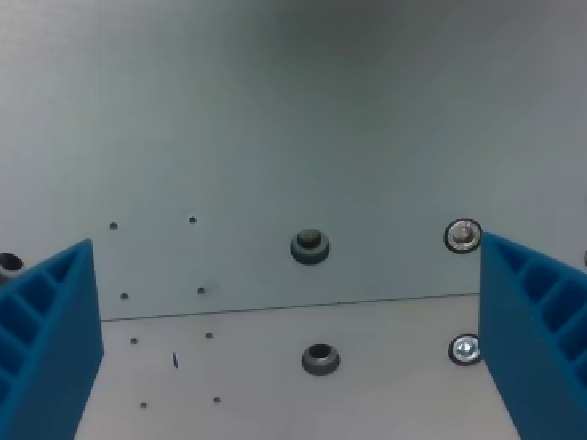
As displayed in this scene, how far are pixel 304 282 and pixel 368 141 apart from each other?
0.077 m

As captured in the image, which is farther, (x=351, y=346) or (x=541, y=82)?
(x=351, y=346)

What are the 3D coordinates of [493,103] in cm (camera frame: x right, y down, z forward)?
(8.8, -5.2, 42.8)

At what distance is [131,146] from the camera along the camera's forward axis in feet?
1.420

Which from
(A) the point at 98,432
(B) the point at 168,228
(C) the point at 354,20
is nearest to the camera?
(C) the point at 354,20

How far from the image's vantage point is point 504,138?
0.435 meters

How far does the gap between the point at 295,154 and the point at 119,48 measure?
0.091m

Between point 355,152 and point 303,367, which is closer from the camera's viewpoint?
point 355,152

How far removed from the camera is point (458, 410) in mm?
496

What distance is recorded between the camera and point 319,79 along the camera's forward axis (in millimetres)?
421

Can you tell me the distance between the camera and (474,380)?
48.9 cm

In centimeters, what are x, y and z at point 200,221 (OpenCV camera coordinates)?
(-4.3, 0.1, 44.9)

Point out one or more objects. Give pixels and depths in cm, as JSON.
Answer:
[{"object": "grey metal plate", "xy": [242, 53], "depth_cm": 41.5}]

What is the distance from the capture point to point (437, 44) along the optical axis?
41.6 cm

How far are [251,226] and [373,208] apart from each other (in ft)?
0.188

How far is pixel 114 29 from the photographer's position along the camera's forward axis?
0.409 meters

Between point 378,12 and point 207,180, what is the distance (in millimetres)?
108

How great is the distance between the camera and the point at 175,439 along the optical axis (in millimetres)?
499
